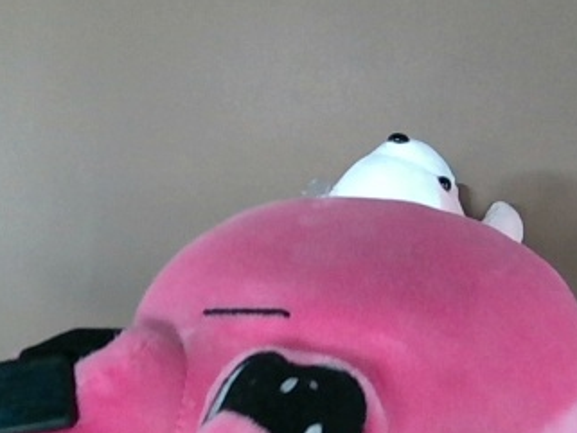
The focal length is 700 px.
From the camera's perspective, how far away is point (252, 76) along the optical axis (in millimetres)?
713

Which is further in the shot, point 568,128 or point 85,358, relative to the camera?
point 568,128

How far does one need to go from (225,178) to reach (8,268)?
0.438m

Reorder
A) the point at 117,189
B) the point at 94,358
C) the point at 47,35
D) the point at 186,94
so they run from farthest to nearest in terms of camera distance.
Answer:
the point at 47,35 → the point at 117,189 → the point at 186,94 → the point at 94,358

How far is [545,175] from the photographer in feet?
1.759

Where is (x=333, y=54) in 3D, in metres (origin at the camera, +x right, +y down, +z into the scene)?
(0.042, -0.147, 0.652)

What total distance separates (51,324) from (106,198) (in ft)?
0.704

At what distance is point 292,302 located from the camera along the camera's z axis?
22.7 centimetres

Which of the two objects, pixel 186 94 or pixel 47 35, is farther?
pixel 47 35

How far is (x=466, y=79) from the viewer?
22.60 inches

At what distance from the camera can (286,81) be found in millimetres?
687

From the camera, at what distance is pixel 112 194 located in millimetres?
854

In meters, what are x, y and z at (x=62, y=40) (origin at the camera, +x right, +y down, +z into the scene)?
(-0.277, -0.214, 0.897)

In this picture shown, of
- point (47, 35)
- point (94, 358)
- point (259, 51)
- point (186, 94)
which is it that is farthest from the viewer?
point (47, 35)

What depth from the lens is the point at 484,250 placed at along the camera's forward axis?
9.40 inches

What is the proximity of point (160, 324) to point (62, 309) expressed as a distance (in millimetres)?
776

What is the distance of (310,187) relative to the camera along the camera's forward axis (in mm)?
668

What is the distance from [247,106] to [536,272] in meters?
0.506

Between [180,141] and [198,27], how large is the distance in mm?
119

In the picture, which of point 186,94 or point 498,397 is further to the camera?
point 186,94

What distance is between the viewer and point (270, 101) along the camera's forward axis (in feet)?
2.299

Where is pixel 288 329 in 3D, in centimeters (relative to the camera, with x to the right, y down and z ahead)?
(0.0, 3.7, 22.6)

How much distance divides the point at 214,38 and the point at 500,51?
0.309m
